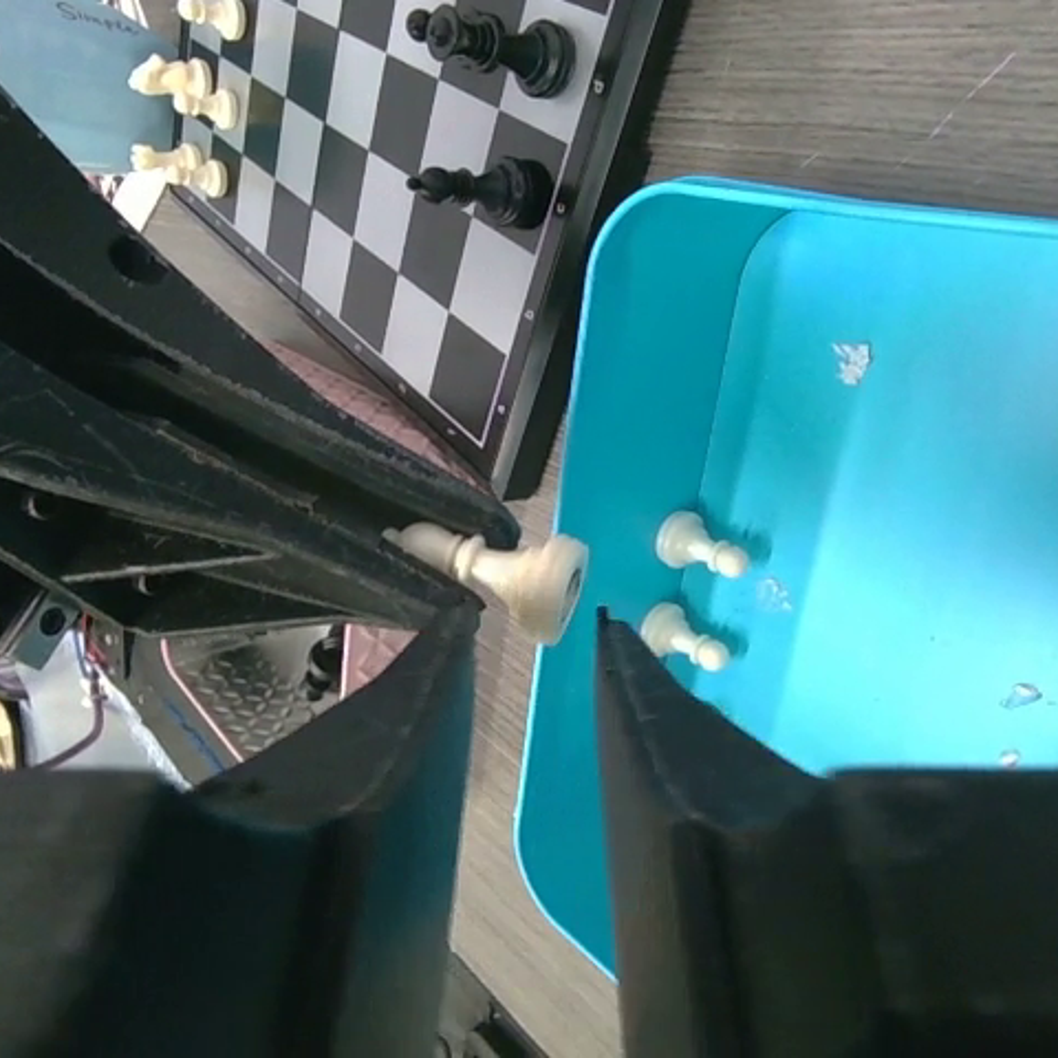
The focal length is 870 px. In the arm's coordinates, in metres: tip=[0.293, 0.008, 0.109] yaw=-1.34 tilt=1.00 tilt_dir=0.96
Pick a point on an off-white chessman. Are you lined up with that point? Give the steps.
Off-white chessman: at (184, 164)
Where the gripper would land, going straight down: (541, 629)
Error right in the image ≈ -0.307 m
Error up in the image ≈ 0.133 m
Image right, in the arm's axes = (cos(yaw), sin(yaw)) = (cos(-1.34), sin(-1.34)) = (0.229, -0.973)
Image up, in the arm's axes = (-sin(yaw), cos(yaw)) = (0.973, 0.229)
Move = error right · image right + error up · image up = -0.307 · (0.229, -0.973) + 0.133 · (0.973, 0.229) = (0.059, 0.329) m
Target = tip + move = (0.293, 0.008) + (0.059, 0.329) = (0.352, 0.337) m
Length of the move = √(0.059² + 0.329²) = 0.334 m
Lined up (within 0.02 m)? 0.334 ≥ 0.02, so no
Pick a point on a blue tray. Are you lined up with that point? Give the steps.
Blue tray: at (992, 530)
Where the gripper would land, going straight down: (541, 629)
Error right in the image ≈ 0.041 m
Error up in the image ≈ 0.012 m
Image right, in the arm's axes = (cos(yaw), sin(yaw)) = (cos(-1.34), sin(-1.34)) = (0.229, -0.973)
Image up, in the arm's axes = (-sin(yaw), cos(yaw)) = (0.973, 0.229)
Move = error right · image right + error up · image up = 0.041 · (0.229, -0.973) + 0.012 · (0.973, 0.229) = (0.021, -0.037) m
Target = tip + move = (0.293, 0.008) + (0.021, -0.037) = (0.314, -0.029) m
Length of the move = √(0.021² + (-0.037)²) = 0.043 m
Lined up (within 0.02 m)? 0.043 ≥ 0.02, so no
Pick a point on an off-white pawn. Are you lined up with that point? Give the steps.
Off-white pawn: at (664, 629)
Where the gripper would land, going straight down: (541, 629)
Error right in the image ≈ -0.038 m, after correcting for the viewing angle (in raw pixels, the point is right of the landing spot)
Error up in the image ≈ -0.026 m
Image right, in the arm's axes = (cos(yaw), sin(yaw)) = (cos(-1.34), sin(-1.34)) = (0.229, -0.973)
Image up, in the arm's axes = (-sin(yaw), cos(yaw)) = (0.973, 0.229)
Move = error right · image right + error up · image up = -0.038 · (0.229, -0.973) + (-0.026) · (0.973, 0.229) = (-0.034, 0.031) m
Target = tip + move = (0.293, 0.008) + (-0.034, 0.031) = (0.259, 0.039) m
Length of the move = √((-0.034)² + 0.031²) = 0.046 m
Lined up (within 0.02 m)? 0.046 ≥ 0.02, so no
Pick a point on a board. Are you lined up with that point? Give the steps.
Board: at (452, 307)
Where the gripper would land, going straight down: (541, 629)
Error right in the image ≈ -0.125 m
Error up in the image ≈ 0.063 m
Image right, in the arm's axes = (cos(yaw), sin(yaw)) = (cos(-1.34), sin(-1.34)) = (0.229, -0.973)
Image up, in the arm's axes = (-sin(yaw), cos(yaw)) = (0.973, 0.229)
Move = error right · image right + error up · image up = -0.125 · (0.229, -0.973) + 0.063 · (0.973, 0.229) = (0.033, 0.136) m
Target = tip + move = (0.293, 0.008) + (0.033, 0.136) = (0.326, 0.144) m
Length of the move = √(0.033² + 0.136²) = 0.140 m
Lined up (within 0.02 m)? 0.140 ≥ 0.02, so no
